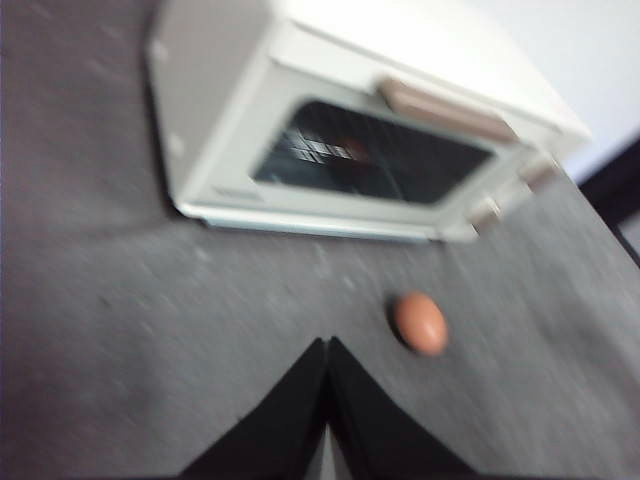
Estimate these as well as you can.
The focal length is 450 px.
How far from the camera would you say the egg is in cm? From where the picture was taken, the egg is about 42.4 centimeters away.
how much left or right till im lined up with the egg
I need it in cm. In the left-right direction, the egg is displaced from the claw by 8.5 centimeters to the right.
